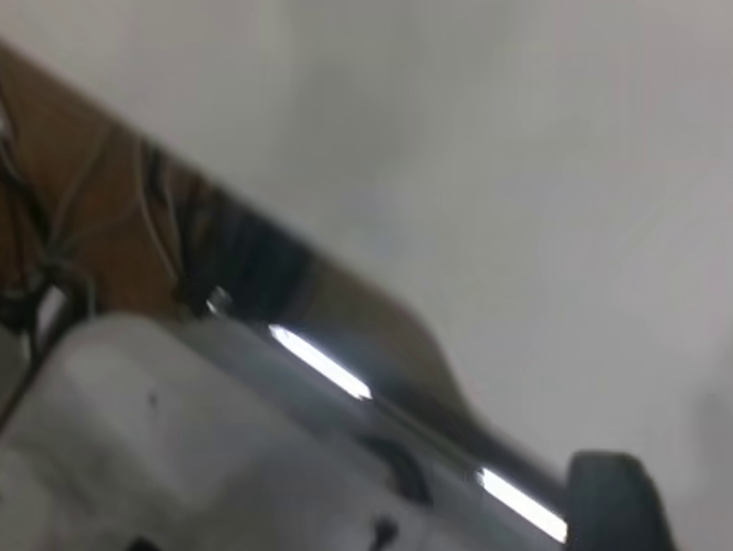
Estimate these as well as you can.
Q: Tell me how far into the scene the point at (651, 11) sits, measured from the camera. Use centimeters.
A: 51.1 cm
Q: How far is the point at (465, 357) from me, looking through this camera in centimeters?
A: 52.3 cm
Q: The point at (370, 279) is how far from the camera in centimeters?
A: 54.1 cm
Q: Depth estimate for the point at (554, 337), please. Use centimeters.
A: 51.2 cm
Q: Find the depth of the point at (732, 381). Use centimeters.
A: 48.8 cm
